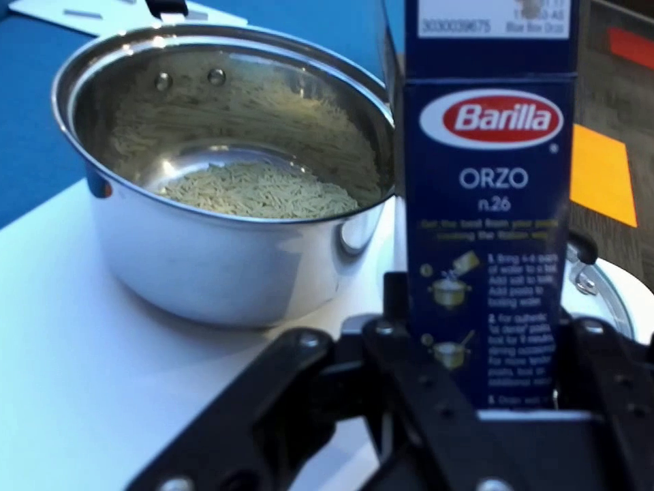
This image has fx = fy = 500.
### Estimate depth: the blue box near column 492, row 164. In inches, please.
Roughly 4.7 inches

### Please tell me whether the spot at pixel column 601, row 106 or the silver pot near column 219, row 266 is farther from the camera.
The spot at pixel column 601, row 106

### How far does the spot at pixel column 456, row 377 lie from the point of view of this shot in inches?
Roughly 5.2 inches

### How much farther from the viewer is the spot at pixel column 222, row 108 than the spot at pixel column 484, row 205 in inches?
Roughly 8.9 inches

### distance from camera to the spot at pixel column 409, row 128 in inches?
Roughly 4.7 inches

